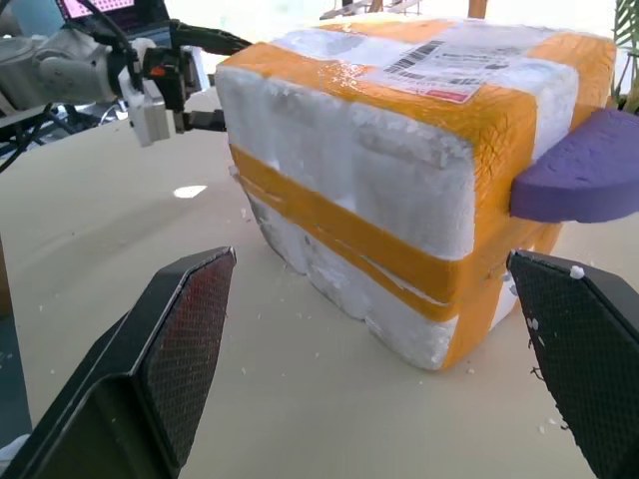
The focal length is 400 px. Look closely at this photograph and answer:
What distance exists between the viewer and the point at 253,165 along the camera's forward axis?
0.332m

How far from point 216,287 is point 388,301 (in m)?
0.197

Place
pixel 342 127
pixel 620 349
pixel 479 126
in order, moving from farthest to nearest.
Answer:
pixel 342 127
pixel 479 126
pixel 620 349

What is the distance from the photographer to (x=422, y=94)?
0.184m

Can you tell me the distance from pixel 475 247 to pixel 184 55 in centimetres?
35.3

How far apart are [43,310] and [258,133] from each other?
1.095 feet

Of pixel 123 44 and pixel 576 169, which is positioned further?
pixel 123 44

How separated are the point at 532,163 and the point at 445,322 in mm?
101

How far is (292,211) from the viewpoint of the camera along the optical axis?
0.320 metres

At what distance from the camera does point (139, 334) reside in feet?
0.206

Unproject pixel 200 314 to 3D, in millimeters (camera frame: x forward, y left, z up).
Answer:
(79, 23, -15)

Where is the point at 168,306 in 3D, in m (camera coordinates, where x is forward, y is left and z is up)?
(0.068, 0.026, -0.012)

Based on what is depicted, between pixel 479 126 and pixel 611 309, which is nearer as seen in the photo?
pixel 611 309

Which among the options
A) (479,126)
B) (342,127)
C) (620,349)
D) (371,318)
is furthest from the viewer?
(371,318)

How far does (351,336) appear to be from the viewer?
1.121 ft

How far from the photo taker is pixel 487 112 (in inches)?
6.40

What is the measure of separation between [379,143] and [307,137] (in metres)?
0.070

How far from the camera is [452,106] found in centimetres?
17.0

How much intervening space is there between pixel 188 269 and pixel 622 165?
0.663 feet

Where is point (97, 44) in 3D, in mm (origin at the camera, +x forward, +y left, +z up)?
(409, 229, 206)

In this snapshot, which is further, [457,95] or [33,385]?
[33,385]

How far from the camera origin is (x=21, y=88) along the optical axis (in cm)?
41.2

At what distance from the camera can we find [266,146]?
296 millimetres
